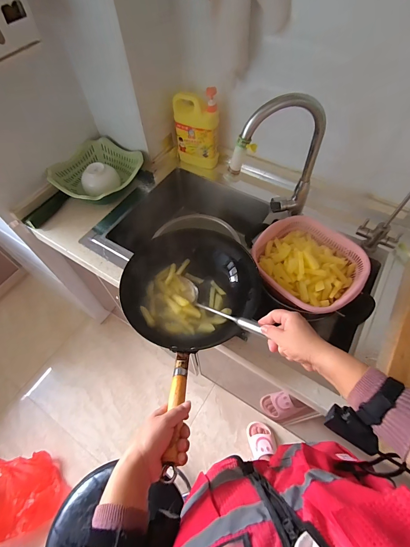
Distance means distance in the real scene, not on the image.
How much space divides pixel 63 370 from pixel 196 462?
0.764 m

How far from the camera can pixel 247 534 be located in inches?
11.51

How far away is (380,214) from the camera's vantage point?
80.7cm

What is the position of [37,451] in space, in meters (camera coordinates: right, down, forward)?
(-0.694, 0.738, 1.160)

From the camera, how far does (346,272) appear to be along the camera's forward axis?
74.0 cm

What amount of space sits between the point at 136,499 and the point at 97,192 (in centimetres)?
79.4

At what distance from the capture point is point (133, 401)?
4.254 feet

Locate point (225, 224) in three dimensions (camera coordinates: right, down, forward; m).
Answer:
(0.066, -0.159, 0.907)

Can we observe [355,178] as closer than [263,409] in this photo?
Yes

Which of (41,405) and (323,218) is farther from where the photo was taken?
(41,405)

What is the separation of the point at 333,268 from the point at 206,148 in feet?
1.773

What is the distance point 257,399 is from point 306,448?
2.819 feet

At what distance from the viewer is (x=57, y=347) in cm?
145.4

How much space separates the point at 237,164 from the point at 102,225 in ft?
1.631

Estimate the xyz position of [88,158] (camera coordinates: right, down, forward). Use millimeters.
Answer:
(-392, -387, 941)

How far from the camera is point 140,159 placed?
2.859 ft

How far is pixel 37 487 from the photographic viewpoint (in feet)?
3.475

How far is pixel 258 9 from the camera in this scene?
618mm

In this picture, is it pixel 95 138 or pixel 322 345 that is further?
pixel 95 138

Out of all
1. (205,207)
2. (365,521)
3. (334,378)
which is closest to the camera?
(365,521)

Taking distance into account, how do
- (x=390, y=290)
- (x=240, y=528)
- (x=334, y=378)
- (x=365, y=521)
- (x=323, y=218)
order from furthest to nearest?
(x=323, y=218) → (x=390, y=290) → (x=334, y=378) → (x=240, y=528) → (x=365, y=521)

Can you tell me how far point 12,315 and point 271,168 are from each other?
1.447m

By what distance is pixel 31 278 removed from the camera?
1.495 meters
